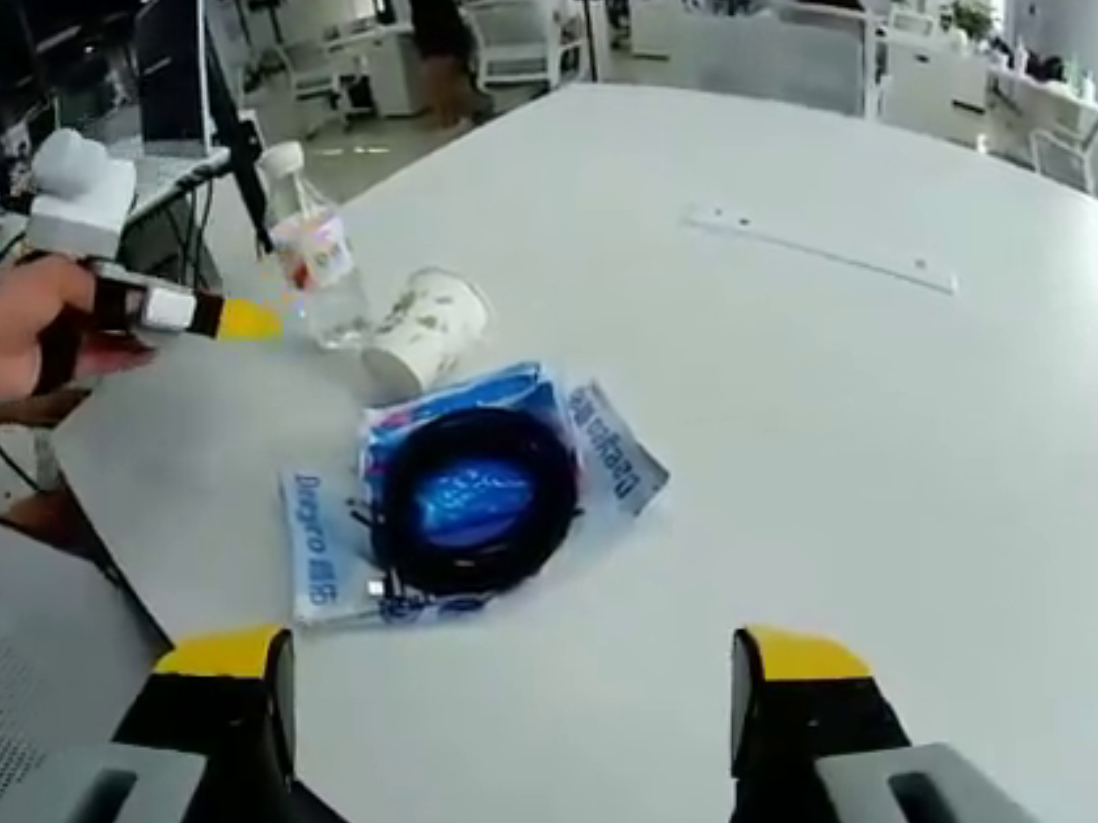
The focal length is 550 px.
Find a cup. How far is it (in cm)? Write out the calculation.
Location: (438, 313)
Edge pixels: (377, 381), (468, 283)
Apparent size = √((468 - 377)² + (381 - 283)²) = 134 px
Physical size ≈ 9.4 cm
Depth = focal length × physical size / apparent size = 550 × 9.4 / 134 = 38.6 cm
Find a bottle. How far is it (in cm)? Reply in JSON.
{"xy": [305, 226], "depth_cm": 38.1}
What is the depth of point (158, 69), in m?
0.558
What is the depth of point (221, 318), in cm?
30.8
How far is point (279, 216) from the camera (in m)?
0.376
